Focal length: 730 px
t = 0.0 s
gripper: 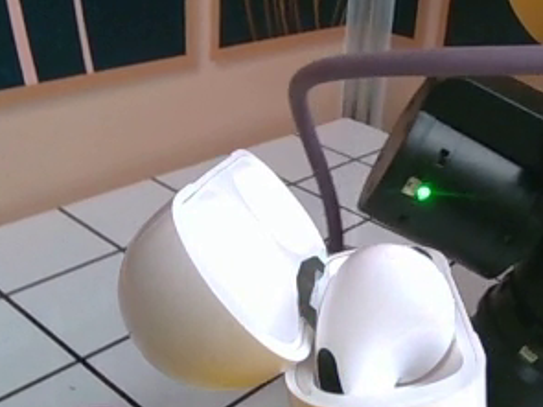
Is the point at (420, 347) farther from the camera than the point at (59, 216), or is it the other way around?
The point at (59, 216).

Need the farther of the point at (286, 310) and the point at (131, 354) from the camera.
The point at (131, 354).

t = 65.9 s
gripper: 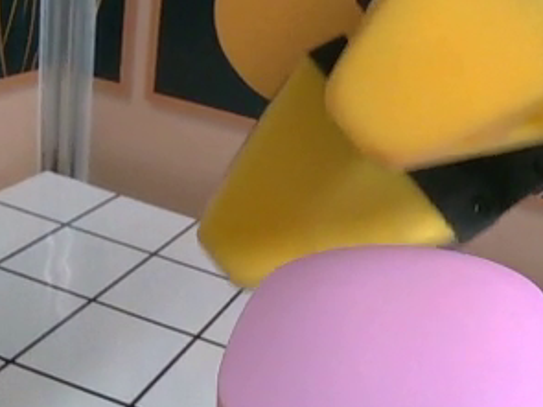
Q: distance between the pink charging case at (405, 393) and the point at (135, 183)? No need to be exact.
86 cm.

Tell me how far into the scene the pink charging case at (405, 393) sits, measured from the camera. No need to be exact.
7 cm.

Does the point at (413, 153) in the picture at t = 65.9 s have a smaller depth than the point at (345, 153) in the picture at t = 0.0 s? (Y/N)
Y.

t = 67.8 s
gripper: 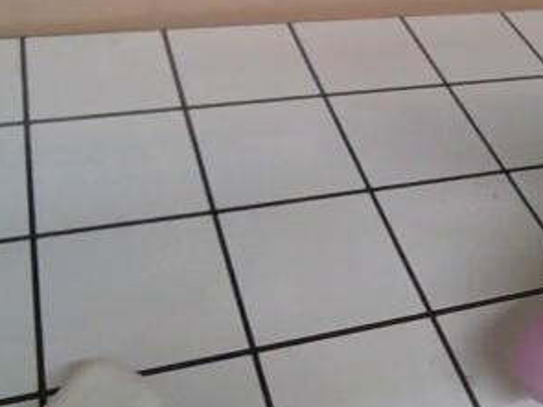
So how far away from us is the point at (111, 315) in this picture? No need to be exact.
39 cm.

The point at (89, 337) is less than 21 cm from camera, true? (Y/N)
N.

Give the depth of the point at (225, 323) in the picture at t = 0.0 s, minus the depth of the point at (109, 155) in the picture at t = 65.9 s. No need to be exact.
-84 cm.

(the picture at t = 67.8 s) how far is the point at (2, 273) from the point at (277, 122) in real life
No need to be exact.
20 cm.

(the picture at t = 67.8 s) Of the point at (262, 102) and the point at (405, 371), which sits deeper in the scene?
The point at (262, 102).

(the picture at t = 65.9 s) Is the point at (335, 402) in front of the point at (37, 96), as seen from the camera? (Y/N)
Y.

